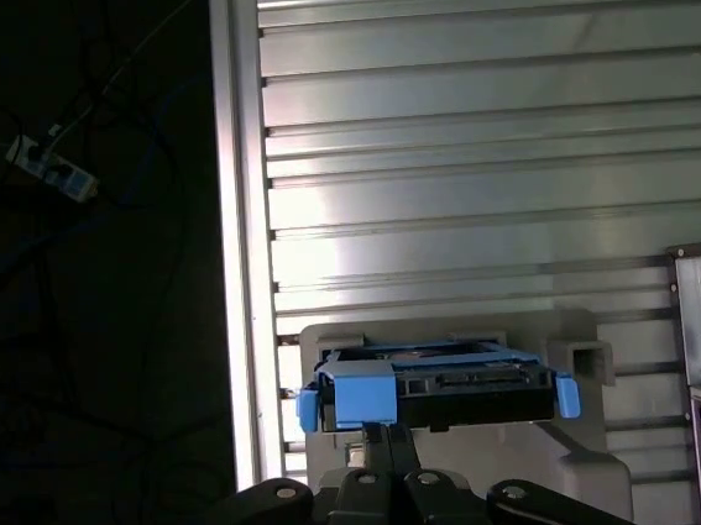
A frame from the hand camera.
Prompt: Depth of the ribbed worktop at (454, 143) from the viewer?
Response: The depth is 0.37 meters.

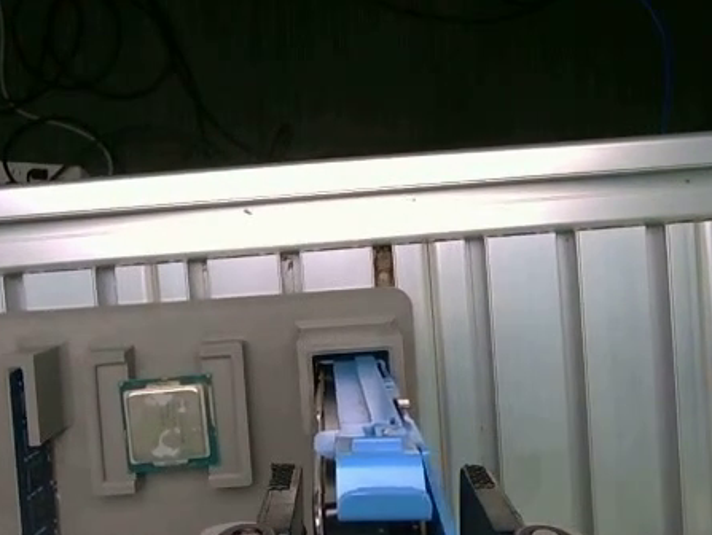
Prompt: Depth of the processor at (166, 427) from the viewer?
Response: The depth is 0.25 meters.

